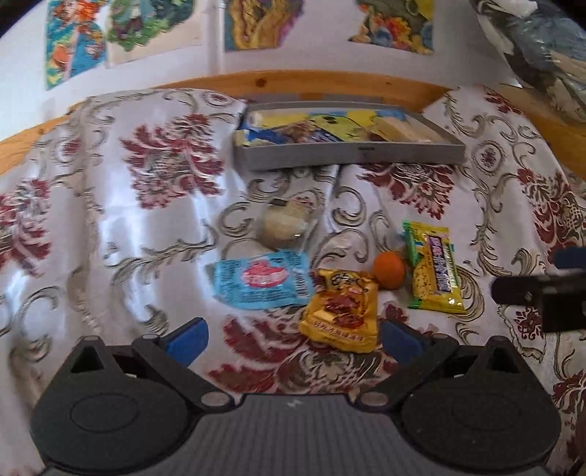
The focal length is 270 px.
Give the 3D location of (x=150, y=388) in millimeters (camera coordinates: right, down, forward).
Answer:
(-38, 35, 57)

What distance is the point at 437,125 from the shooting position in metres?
0.427

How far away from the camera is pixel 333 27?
0.472 m

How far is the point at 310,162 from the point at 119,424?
1.189 ft

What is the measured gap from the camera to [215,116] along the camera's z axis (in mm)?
389

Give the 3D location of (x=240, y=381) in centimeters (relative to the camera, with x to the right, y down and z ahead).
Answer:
(-3.7, 8.6, 16.6)

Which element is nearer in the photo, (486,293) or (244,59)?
(486,293)

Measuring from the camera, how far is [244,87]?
1.608ft

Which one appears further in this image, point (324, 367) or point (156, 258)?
point (156, 258)

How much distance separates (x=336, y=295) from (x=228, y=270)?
0.101 metres

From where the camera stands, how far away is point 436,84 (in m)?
0.560

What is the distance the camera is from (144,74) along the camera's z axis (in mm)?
481

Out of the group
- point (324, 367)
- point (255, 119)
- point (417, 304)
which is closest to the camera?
point (324, 367)

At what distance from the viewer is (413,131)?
39.8 cm

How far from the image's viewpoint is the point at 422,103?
0.530m

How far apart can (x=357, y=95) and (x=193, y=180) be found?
0.423m

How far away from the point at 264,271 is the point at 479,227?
0.970 feet

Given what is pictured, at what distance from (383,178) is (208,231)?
0.238 m

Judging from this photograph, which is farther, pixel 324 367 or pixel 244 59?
pixel 244 59

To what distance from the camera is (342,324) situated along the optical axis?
21.5 centimetres

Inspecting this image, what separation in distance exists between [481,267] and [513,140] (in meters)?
0.272

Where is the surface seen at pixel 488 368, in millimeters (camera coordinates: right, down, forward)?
(61, 36, 65)

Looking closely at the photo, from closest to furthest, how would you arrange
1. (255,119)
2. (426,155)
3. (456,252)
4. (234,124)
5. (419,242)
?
(419,242) → (456,252) → (426,155) → (234,124) → (255,119)
